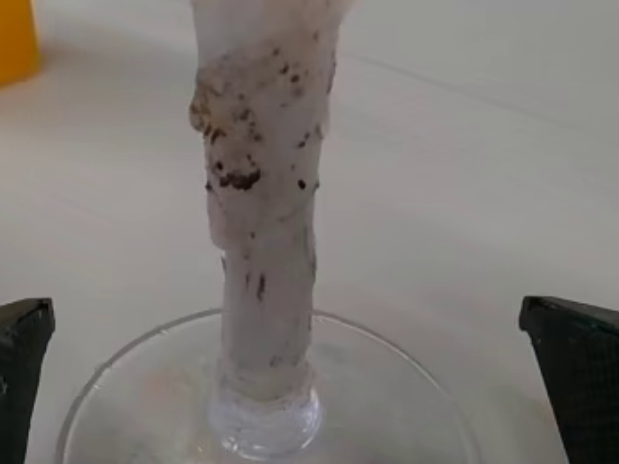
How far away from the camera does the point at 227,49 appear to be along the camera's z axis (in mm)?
72

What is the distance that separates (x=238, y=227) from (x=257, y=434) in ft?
0.15

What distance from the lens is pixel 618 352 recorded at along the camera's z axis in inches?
3.26

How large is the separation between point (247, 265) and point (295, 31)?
31mm

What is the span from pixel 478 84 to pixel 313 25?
199mm

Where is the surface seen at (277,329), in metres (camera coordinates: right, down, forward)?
(-0.005, 0.014, 0.099)

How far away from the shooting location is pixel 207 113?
7.7cm

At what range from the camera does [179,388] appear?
13.0 centimetres

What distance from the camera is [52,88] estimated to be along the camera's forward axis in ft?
0.84

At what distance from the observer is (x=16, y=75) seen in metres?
0.25

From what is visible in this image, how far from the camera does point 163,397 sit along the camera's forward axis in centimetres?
12.8

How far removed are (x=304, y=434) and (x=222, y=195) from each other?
5.5cm

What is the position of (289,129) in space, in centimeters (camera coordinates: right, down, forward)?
(-0.2, -1.1, 7.8)

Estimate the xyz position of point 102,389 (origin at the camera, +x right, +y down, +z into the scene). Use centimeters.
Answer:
(-3.9, 3.0, 12.9)

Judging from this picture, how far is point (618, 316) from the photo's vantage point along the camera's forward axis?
3.62 inches

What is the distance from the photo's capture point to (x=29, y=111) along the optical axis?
0.792 feet
